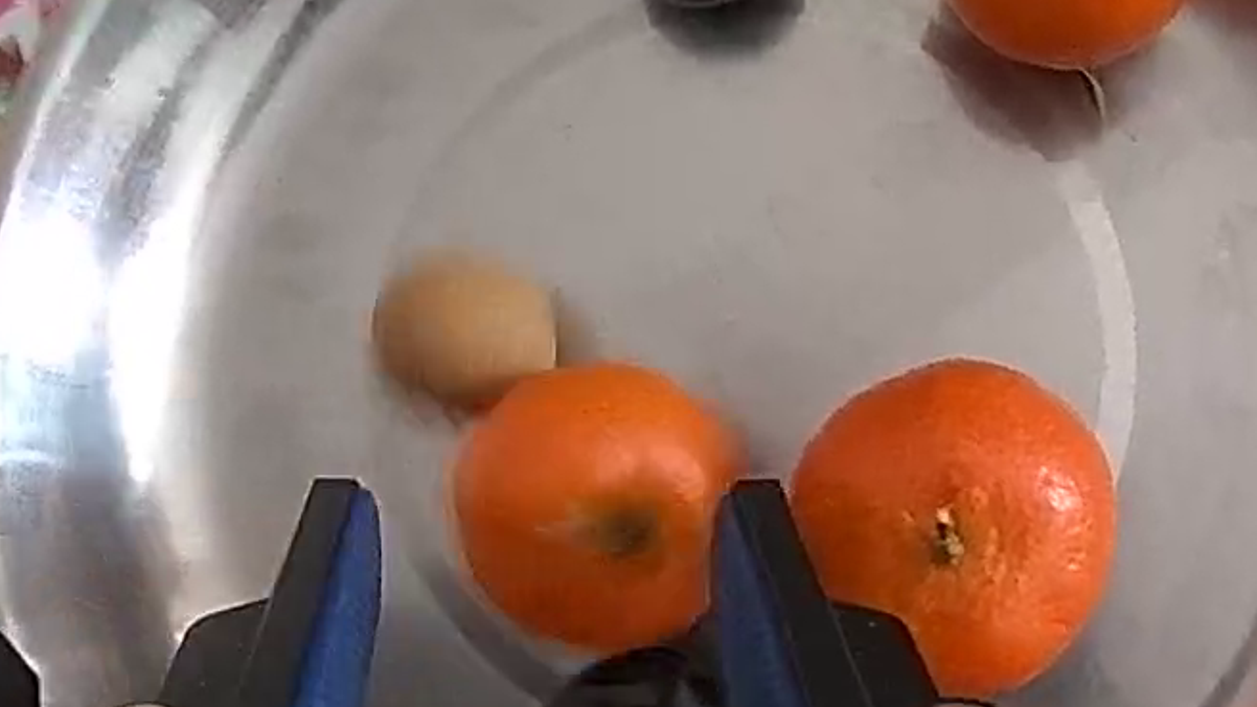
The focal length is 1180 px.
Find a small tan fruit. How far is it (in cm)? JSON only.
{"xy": [466, 330], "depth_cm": 16.9}
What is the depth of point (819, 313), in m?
0.164
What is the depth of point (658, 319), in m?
0.172
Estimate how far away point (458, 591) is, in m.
0.170
